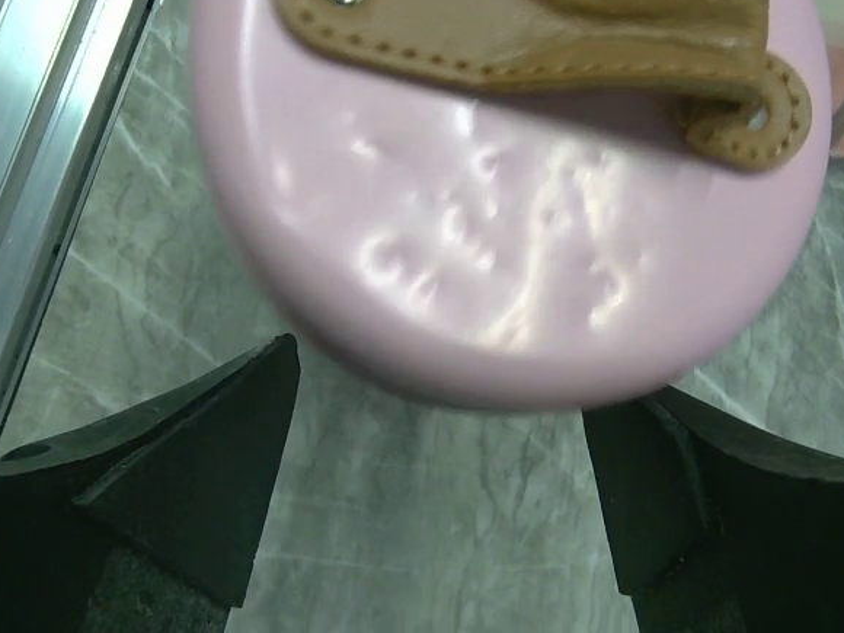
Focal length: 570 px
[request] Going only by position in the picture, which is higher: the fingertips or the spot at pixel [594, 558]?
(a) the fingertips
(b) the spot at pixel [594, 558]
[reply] a
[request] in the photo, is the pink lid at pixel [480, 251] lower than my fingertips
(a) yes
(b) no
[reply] b
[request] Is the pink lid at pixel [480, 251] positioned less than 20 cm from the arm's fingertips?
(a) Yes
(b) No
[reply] a
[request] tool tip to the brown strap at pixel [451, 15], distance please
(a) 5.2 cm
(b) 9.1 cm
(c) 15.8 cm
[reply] b
